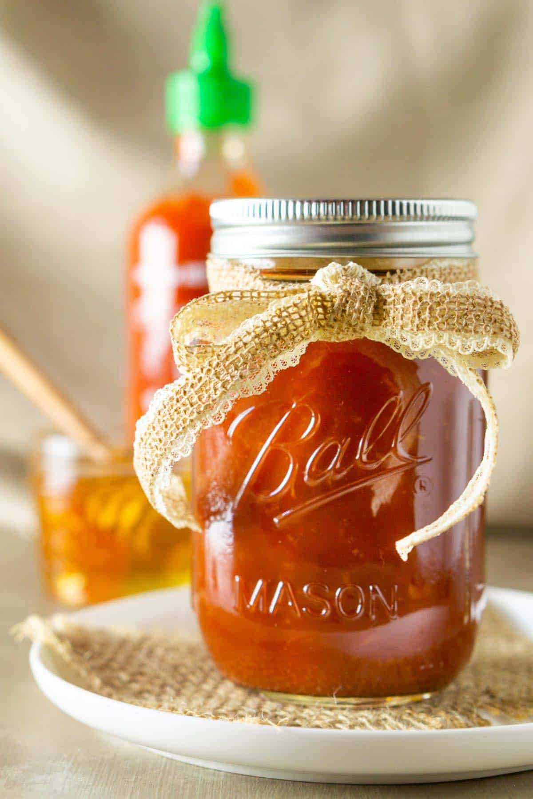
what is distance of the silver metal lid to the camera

0.409 meters.

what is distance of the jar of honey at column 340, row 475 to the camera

0.410 meters.

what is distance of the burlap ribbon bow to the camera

0.391 meters.

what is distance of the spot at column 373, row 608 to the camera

0.416 meters.

